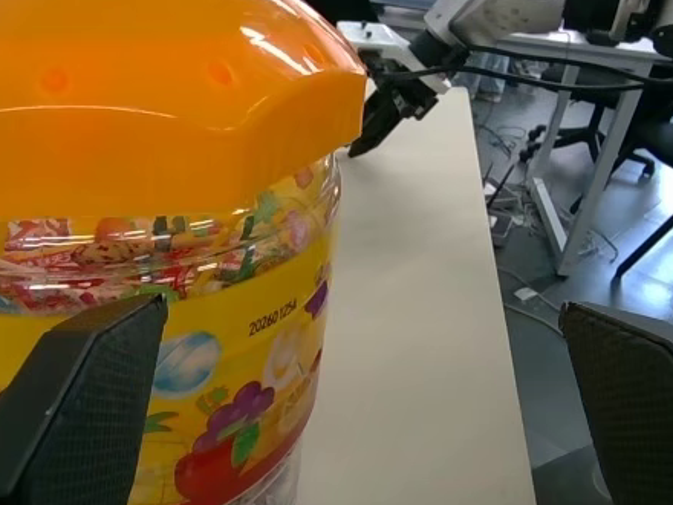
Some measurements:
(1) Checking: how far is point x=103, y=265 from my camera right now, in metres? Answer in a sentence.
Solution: The z-distance from the camera to point x=103, y=265 is 0.112 metres.
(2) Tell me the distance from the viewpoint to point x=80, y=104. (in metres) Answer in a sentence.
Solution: The scene depth at point x=80, y=104 is 0.091 metres.
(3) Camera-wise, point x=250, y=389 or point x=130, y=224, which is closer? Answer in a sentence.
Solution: Of point x=250, y=389 and point x=130, y=224, the lower depth value goes to point x=130, y=224.
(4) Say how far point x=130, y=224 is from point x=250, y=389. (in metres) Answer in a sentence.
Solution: In the real scene, point x=130, y=224 and point x=250, y=389 are separated by 0.057 metres, point to point.
